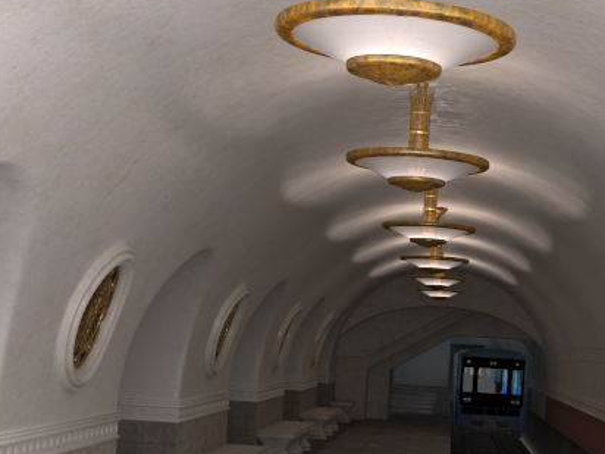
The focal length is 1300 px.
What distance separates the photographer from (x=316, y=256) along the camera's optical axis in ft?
65.3

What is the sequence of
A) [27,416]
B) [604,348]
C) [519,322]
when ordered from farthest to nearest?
[519,322]
[604,348]
[27,416]

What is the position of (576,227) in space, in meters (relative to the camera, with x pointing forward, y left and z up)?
(15.04, -3.19, 0.01)

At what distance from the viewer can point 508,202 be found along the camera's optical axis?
53.6 ft

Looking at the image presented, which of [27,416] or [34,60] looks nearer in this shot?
[34,60]

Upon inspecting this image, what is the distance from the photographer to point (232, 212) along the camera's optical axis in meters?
13.0

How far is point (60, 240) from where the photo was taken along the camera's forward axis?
9.06 metres

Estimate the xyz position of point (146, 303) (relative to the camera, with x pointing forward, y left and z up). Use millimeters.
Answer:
(12200, 1435, -712)

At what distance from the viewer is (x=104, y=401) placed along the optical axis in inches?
458

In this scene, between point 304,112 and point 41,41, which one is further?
point 304,112

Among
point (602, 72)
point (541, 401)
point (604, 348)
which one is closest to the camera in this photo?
point (602, 72)

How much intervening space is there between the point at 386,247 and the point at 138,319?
487 inches

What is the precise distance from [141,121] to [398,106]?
3.13 meters

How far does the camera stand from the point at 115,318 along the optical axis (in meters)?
11.0

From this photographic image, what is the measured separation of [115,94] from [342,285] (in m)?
18.7

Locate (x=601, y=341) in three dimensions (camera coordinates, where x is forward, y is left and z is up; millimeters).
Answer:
(19981, -4661, -1772)

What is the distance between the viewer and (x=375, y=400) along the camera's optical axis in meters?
35.4

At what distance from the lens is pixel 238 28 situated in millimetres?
7876

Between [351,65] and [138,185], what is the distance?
4557mm

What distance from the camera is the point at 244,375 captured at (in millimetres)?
20737

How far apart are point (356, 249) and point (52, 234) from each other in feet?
44.7

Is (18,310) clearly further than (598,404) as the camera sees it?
No

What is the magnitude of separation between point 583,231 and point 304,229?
3804 mm
